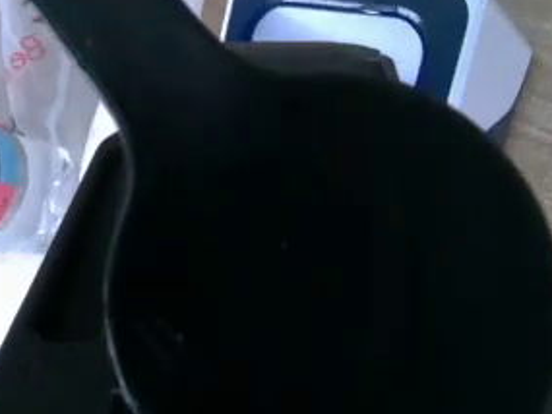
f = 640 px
depth reading for the surface at (529,33)	0.25m
nearer item, the surface at (61,163) vs the surface at (347,28)	the surface at (347,28)
foreground pick, the scanner located at (429,14) vs the surface at (6,53)	the scanner located at (429,14)
estimated depth of the surface at (260,26)	0.23m
the surface at (16,41) distance from viewpoint	0.38m
the surface at (281,6) range from camera	0.23m
real distance the scanner located at (429,14) to the surface at (347,28)	0.03m
